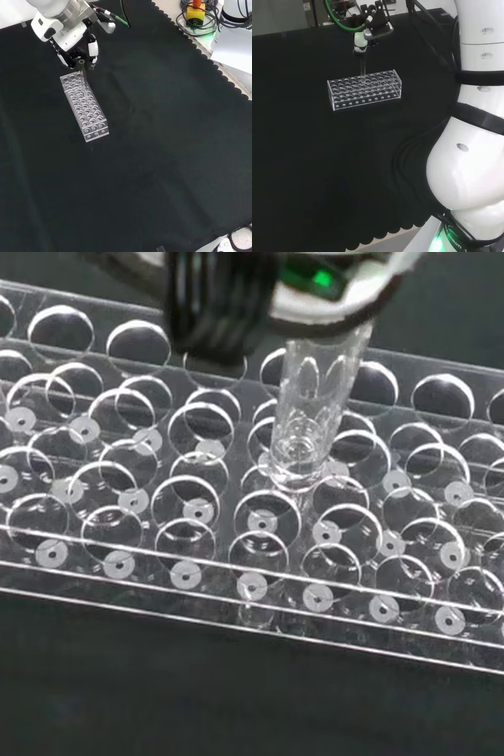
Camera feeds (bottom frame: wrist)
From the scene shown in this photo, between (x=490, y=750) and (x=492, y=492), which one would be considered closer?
(x=490, y=750)

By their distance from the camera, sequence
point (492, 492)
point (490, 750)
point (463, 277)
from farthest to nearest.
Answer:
point (463, 277), point (492, 492), point (490, 750)

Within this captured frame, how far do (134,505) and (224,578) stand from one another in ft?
0.139

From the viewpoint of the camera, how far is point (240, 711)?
299 millimetres

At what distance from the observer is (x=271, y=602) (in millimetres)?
311

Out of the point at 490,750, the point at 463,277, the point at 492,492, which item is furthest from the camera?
the point at 463,277

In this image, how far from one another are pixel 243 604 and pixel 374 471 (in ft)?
0.234

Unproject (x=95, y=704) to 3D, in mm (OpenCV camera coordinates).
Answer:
(-52, 67, 297)

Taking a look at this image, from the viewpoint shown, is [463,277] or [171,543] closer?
[171,543]

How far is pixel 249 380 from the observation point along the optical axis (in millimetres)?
339

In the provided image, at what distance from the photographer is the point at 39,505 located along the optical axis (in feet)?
1.032

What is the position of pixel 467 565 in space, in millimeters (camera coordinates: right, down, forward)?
(79, 23, 320)

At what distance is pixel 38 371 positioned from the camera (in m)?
0.331

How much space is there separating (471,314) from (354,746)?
0.183 metres

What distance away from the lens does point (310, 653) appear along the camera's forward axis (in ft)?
1.008

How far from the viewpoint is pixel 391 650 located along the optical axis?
30.9 centimetres

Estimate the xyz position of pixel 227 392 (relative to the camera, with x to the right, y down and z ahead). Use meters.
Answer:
(-0.009, -0.043, 0.336)

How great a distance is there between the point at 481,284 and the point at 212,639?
18.9 centimetres

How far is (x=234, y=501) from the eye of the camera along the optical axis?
32.0 centimetres

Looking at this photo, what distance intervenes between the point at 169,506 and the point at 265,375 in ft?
0.218

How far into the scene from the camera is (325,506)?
0.322 meters

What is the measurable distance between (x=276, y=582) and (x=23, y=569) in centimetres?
8.9
